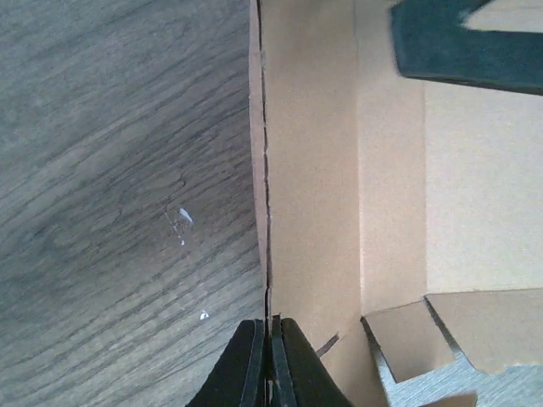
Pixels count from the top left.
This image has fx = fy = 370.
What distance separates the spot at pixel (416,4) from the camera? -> Close to 7.9 cm.
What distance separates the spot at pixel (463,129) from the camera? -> Close to 21.9 cm.
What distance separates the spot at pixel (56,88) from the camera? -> Close to 23.9 cm.
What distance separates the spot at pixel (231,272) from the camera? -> Close to 22.8 cm.
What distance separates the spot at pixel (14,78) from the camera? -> Close to 24.0 cm.
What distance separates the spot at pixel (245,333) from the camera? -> Close to 8.2 cm.
